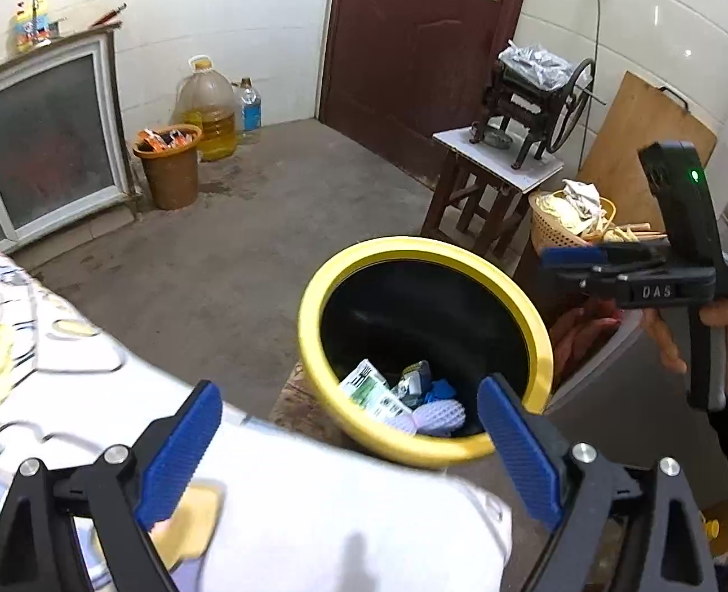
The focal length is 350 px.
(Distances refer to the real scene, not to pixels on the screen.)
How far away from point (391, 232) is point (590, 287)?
1080 millimetres

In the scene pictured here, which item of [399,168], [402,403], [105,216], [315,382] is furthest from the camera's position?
[399,168]

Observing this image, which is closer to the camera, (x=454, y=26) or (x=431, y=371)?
(x=431, y=371)

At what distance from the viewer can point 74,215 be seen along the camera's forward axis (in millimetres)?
847

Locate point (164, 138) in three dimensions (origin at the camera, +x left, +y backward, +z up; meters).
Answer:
(0.748, -1.053, 0.594)

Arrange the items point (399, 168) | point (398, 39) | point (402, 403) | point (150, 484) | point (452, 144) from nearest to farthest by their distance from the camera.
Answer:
1. point (150, 484)
2. point (402, 403)
3. point (452, 144)
4. point (398, 39)
5. point (399, 168)

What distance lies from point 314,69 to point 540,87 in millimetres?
1495

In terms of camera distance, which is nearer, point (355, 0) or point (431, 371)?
point (431, 371)

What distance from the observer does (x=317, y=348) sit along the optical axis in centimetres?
30.2

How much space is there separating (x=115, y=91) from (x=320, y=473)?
1146mm

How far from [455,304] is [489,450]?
0.23 metres

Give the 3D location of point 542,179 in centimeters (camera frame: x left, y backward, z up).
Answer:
(-49.4, -82.6, 31.8)

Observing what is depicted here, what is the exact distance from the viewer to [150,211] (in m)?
1.13

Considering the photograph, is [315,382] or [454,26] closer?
[315,382]

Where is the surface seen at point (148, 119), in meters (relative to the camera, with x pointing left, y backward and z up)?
(1.024, -1.263, 0.841)

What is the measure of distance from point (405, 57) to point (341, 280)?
4.555 feet

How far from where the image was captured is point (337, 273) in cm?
37.1

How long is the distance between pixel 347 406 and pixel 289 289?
0.75 metres

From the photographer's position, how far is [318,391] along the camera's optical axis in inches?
10.79

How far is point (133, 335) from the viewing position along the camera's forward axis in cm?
77.9

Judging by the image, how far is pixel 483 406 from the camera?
10.5 centimetres

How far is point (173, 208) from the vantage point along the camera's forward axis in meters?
1.15

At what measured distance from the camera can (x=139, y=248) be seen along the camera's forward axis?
3.253 feet
